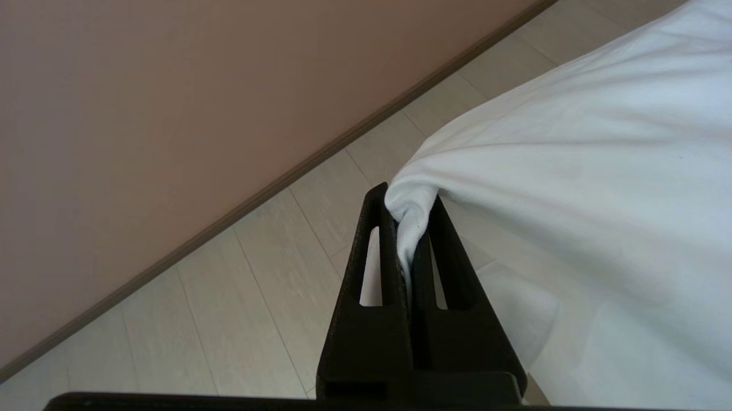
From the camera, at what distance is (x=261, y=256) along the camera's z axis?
3.316ft

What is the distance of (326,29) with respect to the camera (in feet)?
2.471

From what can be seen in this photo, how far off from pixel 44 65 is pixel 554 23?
1.156m

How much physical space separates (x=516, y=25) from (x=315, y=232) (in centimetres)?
80.0

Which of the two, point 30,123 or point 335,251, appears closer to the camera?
point 30,123

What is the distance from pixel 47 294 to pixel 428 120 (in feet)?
3.457

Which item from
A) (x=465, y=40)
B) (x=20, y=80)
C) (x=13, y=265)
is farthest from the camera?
(x=465, y=40)

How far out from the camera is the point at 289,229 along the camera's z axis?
1.018 metres

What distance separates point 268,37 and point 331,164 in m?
0.413

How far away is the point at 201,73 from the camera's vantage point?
2.265ft

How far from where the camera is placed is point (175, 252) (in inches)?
40.45

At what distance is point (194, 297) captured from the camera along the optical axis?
3.360 feet

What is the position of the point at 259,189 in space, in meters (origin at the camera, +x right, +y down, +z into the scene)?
(-0.293, -0.056, 1.005)

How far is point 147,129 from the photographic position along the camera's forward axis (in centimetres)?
71.8

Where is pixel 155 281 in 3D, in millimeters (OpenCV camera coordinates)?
(-620, 211, 1078)

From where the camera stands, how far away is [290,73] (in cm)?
78.7

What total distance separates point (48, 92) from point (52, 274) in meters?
0.490

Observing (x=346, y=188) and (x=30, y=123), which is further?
(x=346, y=188)

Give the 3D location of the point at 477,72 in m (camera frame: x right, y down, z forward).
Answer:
(0.305, -0.385, 1.036)

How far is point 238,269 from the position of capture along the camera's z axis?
3.337 feet

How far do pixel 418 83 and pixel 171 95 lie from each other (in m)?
0.614

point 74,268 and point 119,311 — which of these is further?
point 119,311

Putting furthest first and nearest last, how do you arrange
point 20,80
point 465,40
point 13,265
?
point 465,40 > point 13,265 > point 20,80
